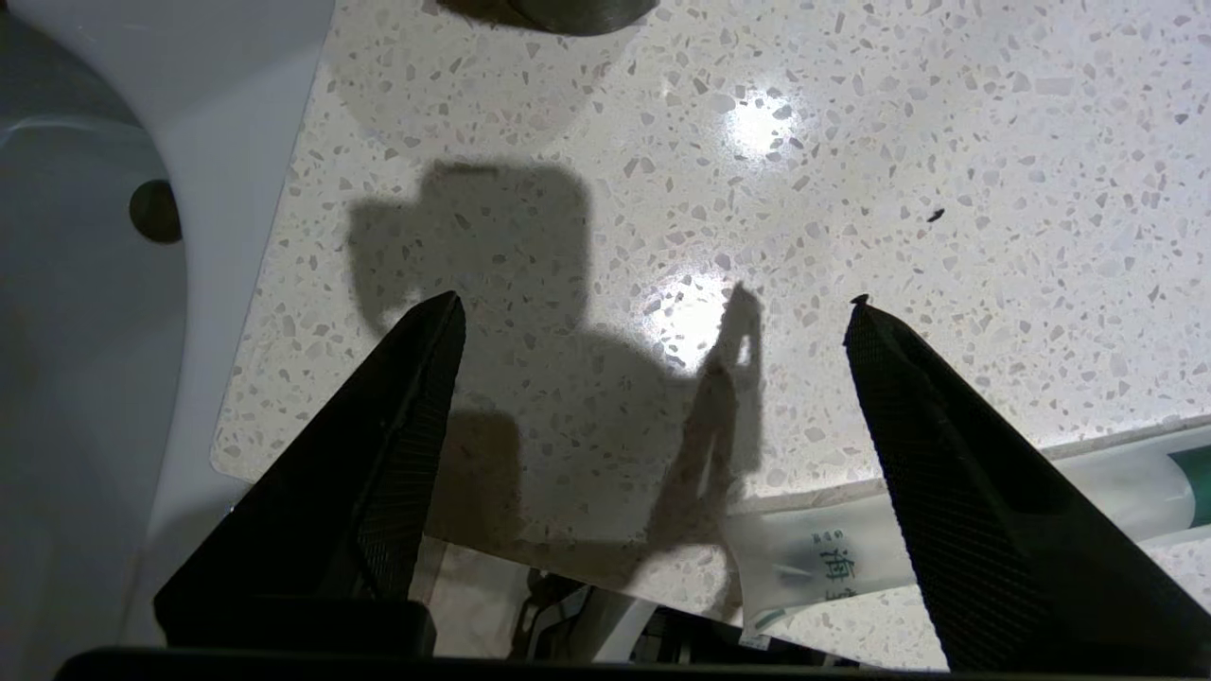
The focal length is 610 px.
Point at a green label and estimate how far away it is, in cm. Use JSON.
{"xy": [1194, 483], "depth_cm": 17.4}
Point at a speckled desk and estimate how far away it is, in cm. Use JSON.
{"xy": [947, 143], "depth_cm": 18.5}
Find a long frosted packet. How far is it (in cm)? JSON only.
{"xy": [833, 552], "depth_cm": 17.5}
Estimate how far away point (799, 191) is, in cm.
18.5
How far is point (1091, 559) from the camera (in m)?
0.067
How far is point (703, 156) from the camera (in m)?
0.184
